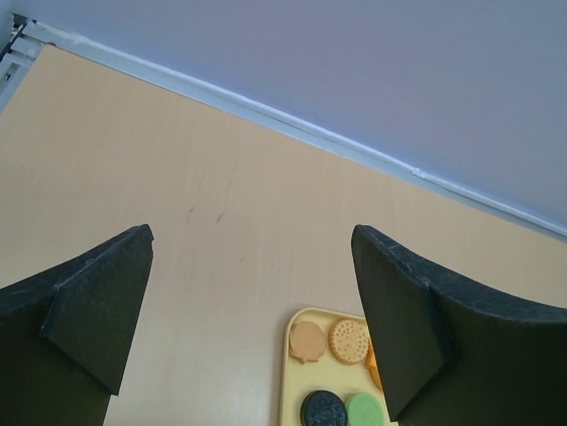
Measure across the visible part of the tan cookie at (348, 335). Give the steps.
True size ~ 4.7 cm
Edge pixels: (348, 319), (348, 363)
Size in the image = 363 - 319 = 44 px
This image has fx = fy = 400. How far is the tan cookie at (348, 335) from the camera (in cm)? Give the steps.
Depth = focal length * true size / size in the image = 400 * 4.7 / 44 = 42.7 cm
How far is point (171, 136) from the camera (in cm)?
47.9
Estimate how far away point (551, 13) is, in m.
0.409
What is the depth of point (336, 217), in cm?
52.5
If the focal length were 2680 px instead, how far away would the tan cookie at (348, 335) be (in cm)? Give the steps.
Depth = focal length * true size / size in the image = 2680 * 4.7 / 44 = 286.3 cm
